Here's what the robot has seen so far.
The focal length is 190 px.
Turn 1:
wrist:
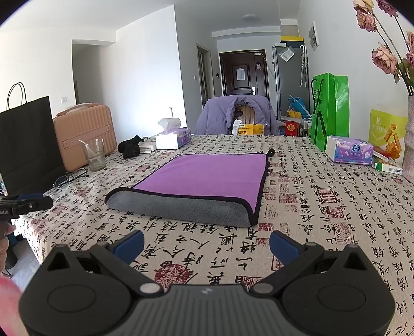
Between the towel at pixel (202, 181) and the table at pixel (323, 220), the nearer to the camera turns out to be the table.
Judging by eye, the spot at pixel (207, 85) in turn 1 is 397.6 cm from the camera.
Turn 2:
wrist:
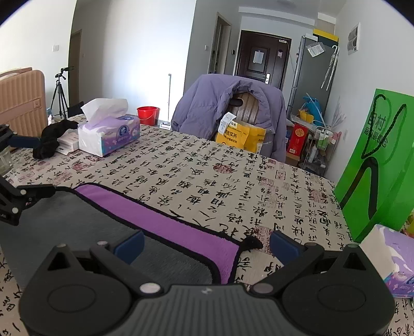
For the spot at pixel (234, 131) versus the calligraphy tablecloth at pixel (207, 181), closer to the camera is the calligraphy tablecloth at pixel (207, 181).
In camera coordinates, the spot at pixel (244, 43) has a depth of 353.9 cm.
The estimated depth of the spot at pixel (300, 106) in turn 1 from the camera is 223.9 cm.
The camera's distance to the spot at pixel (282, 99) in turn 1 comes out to 280.2 cm.
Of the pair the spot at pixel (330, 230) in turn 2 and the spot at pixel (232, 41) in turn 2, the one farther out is the spot at pixel (232, 41) in turn 2.
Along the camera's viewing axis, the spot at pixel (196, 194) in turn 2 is 31.8 cm out.
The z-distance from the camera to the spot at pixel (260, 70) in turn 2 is 378.3 cm.
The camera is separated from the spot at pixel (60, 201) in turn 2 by 23.1 cm.
